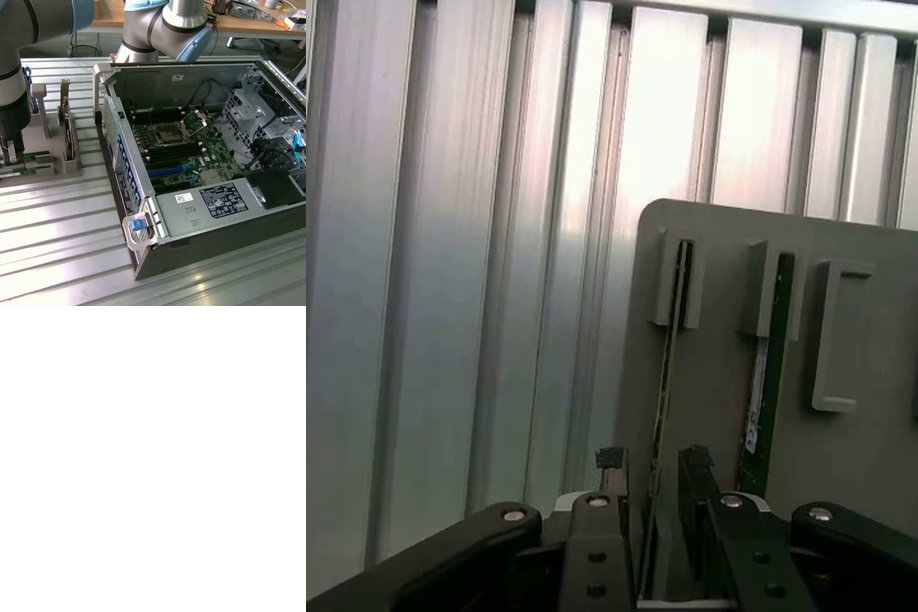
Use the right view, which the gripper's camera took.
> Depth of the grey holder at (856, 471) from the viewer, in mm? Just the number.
197
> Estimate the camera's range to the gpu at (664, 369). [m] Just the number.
0.191
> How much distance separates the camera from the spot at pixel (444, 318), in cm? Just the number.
20.6
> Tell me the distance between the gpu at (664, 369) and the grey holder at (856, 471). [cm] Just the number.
8.9
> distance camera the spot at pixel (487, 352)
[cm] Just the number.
20.7
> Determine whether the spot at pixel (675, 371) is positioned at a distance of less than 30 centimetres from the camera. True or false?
true
